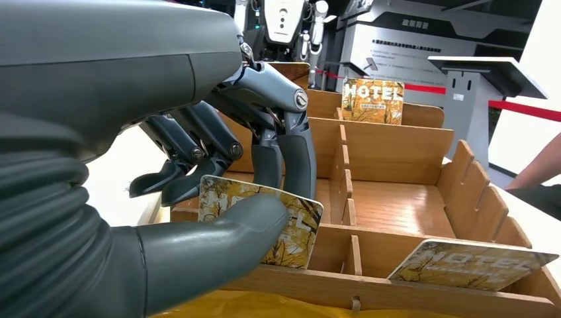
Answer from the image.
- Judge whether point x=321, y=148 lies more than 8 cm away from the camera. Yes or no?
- yes
